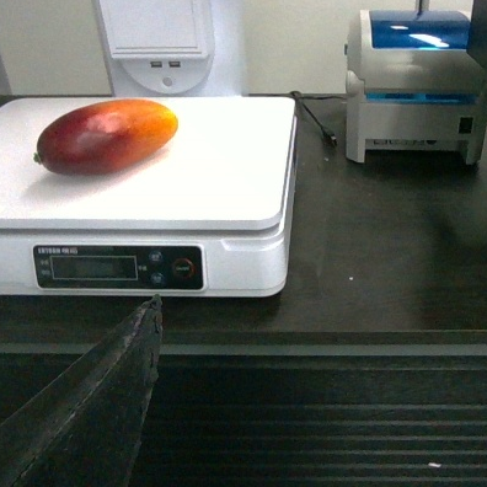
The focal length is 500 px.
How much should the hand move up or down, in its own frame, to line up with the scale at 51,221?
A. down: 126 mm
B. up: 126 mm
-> A
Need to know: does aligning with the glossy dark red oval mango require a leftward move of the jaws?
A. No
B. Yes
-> B
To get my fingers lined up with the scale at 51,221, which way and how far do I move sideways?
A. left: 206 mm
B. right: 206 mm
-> A
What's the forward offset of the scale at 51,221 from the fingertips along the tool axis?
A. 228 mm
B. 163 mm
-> A
